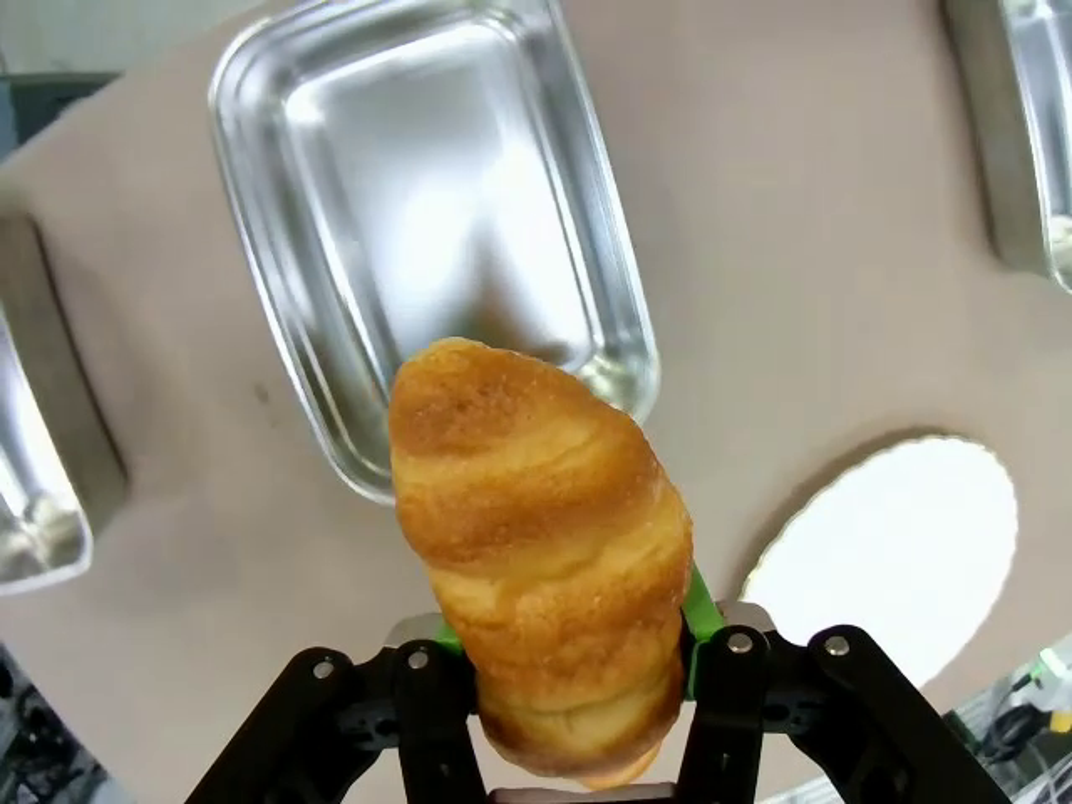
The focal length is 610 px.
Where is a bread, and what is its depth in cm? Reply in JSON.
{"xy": [545, 518], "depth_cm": 9.6}
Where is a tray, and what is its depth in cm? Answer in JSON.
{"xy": [414, 163], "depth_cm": 23.5}
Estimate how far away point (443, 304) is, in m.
0.256
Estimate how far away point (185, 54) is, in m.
0.208
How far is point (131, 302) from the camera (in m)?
0.242
